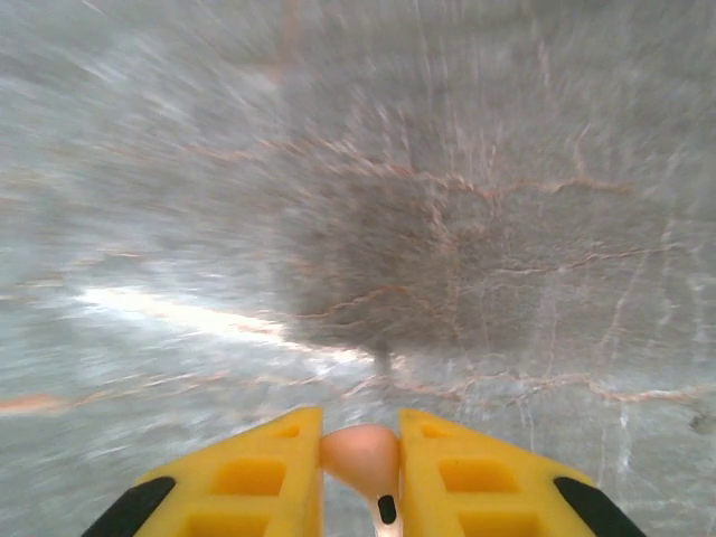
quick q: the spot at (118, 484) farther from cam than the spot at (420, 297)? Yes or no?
yes
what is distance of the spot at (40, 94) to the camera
94 mm
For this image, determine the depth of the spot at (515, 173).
97 mm
